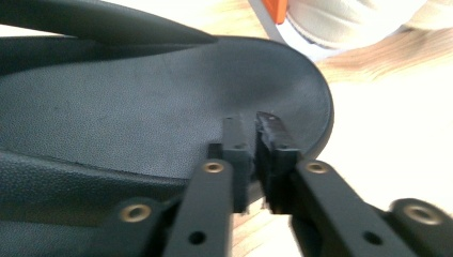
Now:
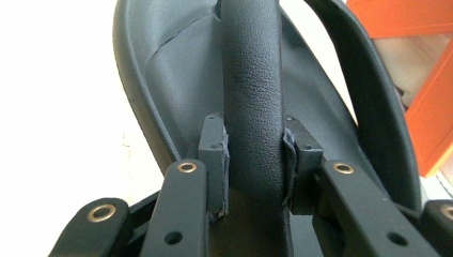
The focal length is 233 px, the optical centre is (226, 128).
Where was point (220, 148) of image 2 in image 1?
moved
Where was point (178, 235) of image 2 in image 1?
on the gripper
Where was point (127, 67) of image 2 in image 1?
out of view
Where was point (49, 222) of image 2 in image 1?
out of view
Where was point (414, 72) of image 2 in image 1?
out of view
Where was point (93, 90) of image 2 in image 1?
out of view
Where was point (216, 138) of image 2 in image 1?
moved
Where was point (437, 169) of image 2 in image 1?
[286, 13]
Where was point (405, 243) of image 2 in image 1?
on the gripper
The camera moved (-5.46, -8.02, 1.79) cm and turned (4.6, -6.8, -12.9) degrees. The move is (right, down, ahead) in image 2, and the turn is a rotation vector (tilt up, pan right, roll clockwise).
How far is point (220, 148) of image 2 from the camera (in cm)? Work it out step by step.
In image 1: it moved, so can't triangulate
Estimated depth: about 7.5 cm
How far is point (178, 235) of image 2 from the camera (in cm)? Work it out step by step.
In image 1: it moves with the camera, so can't triangulate
Estimated depth: about 4.9 cm
